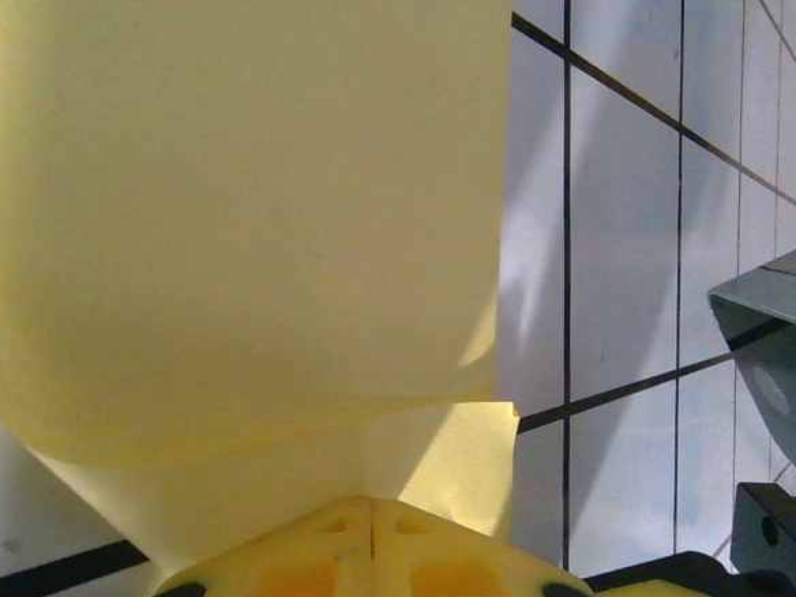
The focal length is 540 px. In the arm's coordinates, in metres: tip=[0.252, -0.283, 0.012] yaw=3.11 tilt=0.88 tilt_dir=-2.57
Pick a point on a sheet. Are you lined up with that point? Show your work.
Sheet: pixel (239, 220)
Spot straight below the gripper: (348, 520)
Offset right in the image ~ -0.023 m
Offset up in the image ~ 0.050 m
Image right, in the arm's axes = (cos(yaw), sin(yaw)) = (cos(3.11), sin(3.11)) = (-1.000, 0.032)
Image up, in the arm's axes = (-sin(yaw), cos(yaw)) = (-0.032, -1.000)
Move = offset right * image right + offset up * image up = -0.023 * (-1.000, 0.032) + 0.050 * (-0.032, -1.000) = (0.021, -0.051) m
Target = tip + move = (0.252, -0.283) + (0.021, -0.051) = (0.273, -0.334) m
Distance to move = sqrt(0.021**2 + (-0.051)**2) = 0.055 m
Lined up (within 0.02 m)? 0.055 >= 0.02, so no
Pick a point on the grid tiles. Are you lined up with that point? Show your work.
Grid tiles: pixel (619, 246)
Spot straight below the gripper: (348, 520)
Offset right in the image ~ 0.119 m
Offset up in the image ~ 0.061 m
Image right, in the arm's axes = (cos(yaw), sin(yaw)) = (cos(3.11), sin(3.11)) = (-1.000, 0.032)
Image up, in the arm's axes = (-sin(yaw), cos(yaw)) = (-0.032, -1.000)
Move = offset right * image right + offset up * image up = 0.119 * (-1.000, 0.032) + 0.061 * (-0.032, -1.000) = (-0.121, -0.057) m
Target = tip + move = (0.252, -0.283) + (-0.121, -0.057) = (0.131, -0.340) m
Distance to move = sqrt((-0.121)**2 + (-0.057)**2) = 0.134 m
Lined up (within 0.02 m)? 0.134 >= 0.02, so no
